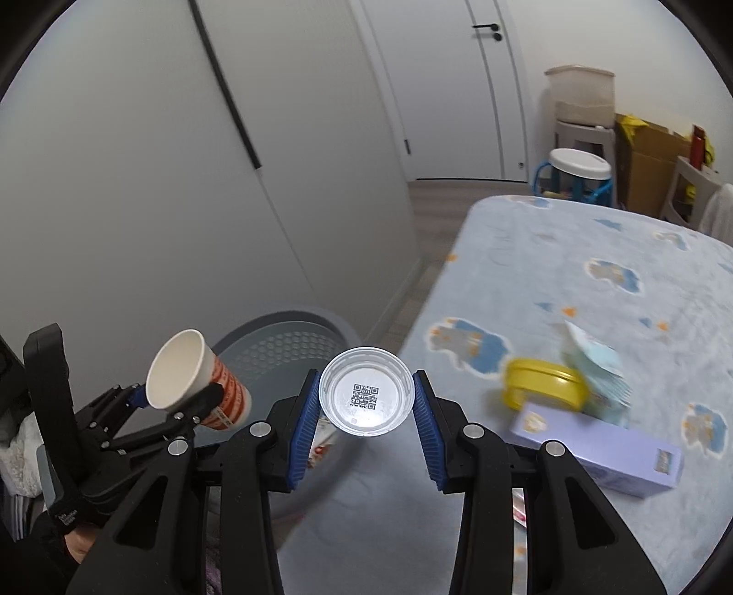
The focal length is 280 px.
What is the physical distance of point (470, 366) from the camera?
0.242m

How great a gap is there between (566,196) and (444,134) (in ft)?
3.119

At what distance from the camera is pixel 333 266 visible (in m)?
0.664

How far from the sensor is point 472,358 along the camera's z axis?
248mm

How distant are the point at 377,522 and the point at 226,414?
0.149 meters

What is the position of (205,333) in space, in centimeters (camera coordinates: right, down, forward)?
(-27.2, 4.5, 41.8)

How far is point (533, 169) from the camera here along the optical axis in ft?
4.322

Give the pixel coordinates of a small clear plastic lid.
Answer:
[365, 397]

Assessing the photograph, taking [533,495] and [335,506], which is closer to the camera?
[533,495]

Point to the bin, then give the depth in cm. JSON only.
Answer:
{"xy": [284, 341], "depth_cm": 38.5}

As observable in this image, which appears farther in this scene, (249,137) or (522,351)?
(249,137)

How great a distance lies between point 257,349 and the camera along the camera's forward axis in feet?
1.265

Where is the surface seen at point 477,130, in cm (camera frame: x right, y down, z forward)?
(65.2, -104.9, 133.8)

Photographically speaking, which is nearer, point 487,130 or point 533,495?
point 533,495

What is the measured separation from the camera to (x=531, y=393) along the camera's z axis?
0.524 ft

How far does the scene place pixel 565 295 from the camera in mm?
262

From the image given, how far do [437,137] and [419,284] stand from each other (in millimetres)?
1114

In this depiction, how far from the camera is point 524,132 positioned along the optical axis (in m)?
1.188

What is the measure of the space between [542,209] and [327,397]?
1.546 ft
